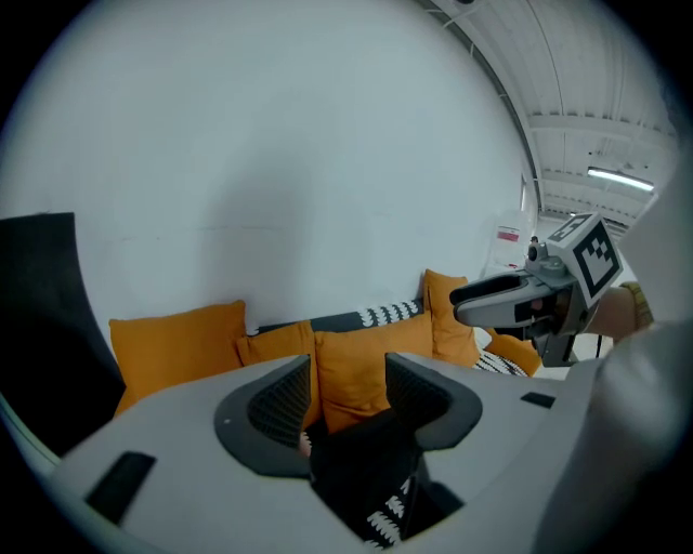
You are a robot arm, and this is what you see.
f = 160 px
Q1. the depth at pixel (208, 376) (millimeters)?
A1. around 256mm

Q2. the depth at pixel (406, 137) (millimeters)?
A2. around 488mm

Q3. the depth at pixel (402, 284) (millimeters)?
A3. around 693mm

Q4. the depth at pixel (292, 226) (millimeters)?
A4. around 421mm

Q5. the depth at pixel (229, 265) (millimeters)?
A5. around 370mm

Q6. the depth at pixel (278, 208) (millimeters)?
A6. around 389mm

